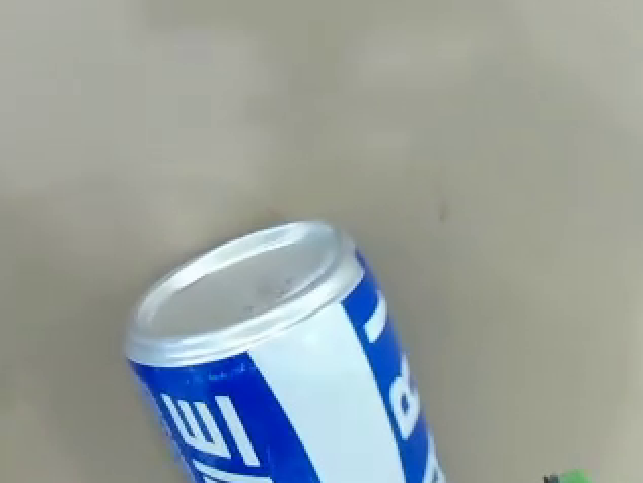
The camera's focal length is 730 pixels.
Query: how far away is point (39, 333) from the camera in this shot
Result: About 17.8cm
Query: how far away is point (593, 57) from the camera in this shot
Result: About 16.1cm
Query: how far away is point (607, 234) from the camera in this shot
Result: About 17.7cm
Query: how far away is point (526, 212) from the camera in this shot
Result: About 17.4cm
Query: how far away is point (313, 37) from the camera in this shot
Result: About 15.8cm
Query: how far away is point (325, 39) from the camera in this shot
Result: About 15.9cm
